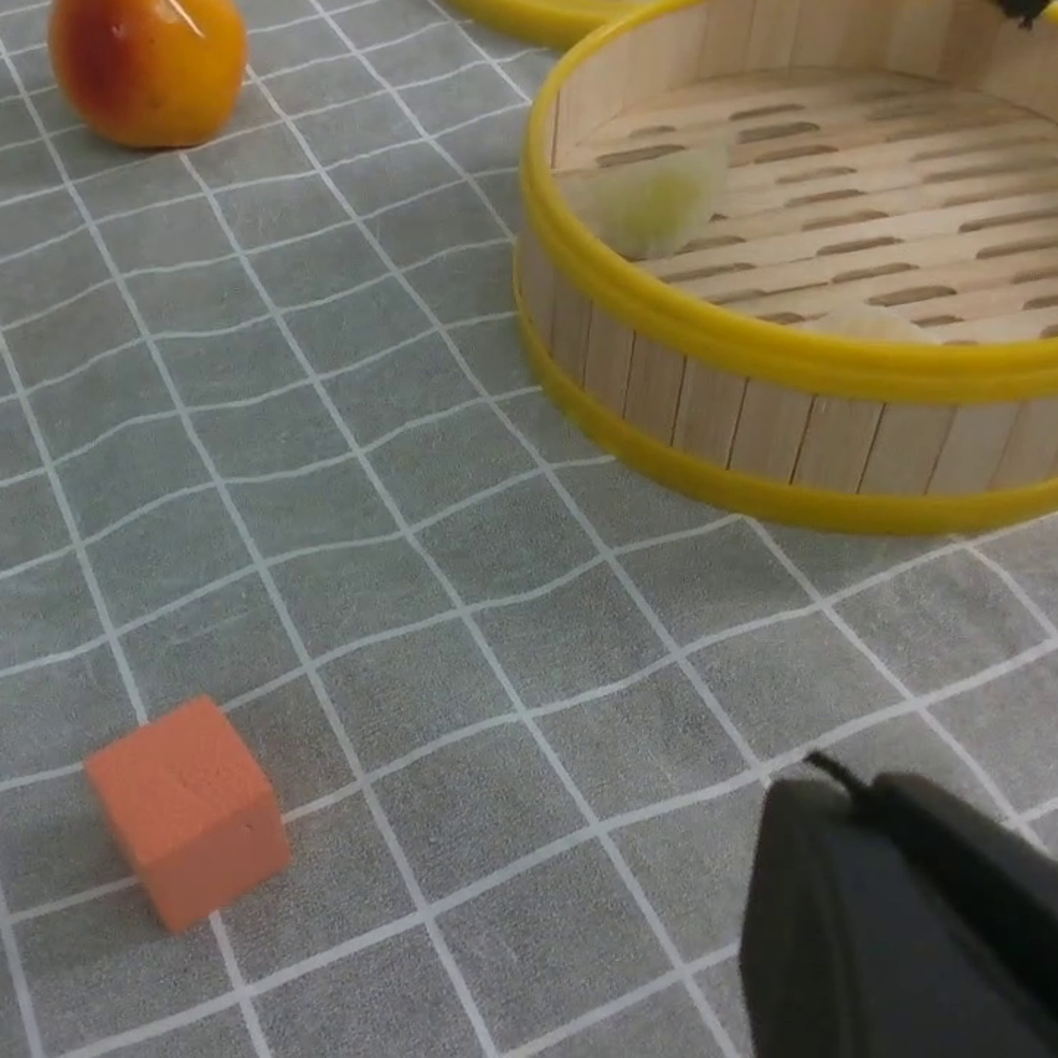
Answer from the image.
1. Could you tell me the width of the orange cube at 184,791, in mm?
~38 mm.
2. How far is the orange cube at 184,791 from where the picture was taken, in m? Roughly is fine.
~0.31 m.
